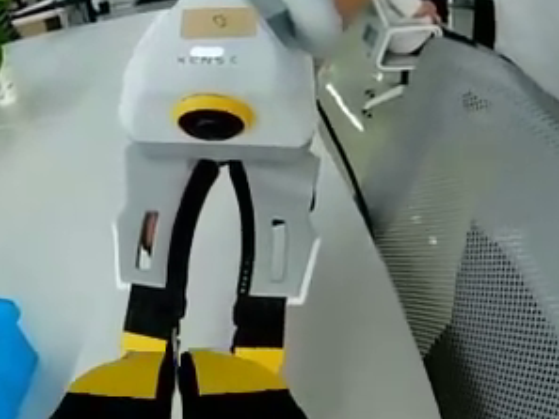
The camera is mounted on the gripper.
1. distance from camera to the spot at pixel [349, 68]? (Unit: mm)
about 3054 mm
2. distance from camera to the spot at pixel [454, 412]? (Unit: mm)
about 220 mm
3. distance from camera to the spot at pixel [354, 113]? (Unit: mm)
about 2359 mm
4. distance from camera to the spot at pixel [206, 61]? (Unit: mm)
about 114 mm
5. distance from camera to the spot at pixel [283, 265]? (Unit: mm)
about 169 mm
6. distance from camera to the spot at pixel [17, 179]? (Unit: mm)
about 406 mm
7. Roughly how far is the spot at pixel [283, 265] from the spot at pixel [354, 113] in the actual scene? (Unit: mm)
about 2317 mm
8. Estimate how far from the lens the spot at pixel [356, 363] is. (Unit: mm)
about 232 mm
